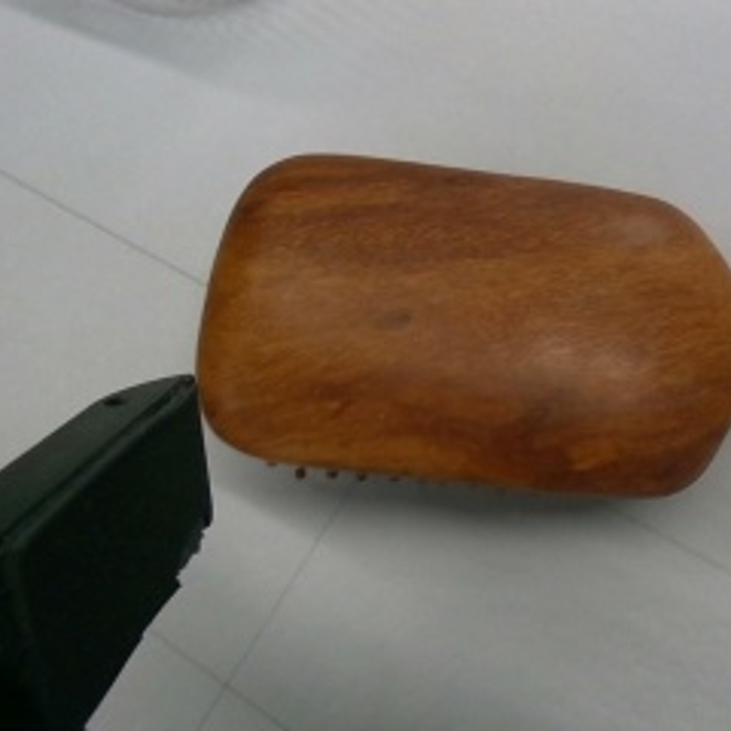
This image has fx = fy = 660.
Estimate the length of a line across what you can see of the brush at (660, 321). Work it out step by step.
Physical size ≈ 7.5 cm
Opposite edges: (648, 495), (669, 206)
Apparent size = sqrt((669 - 648)^2 + (495 - 206)^2) = 290 px
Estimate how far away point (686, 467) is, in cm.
15.5
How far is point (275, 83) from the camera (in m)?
0.25
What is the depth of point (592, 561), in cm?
18.0
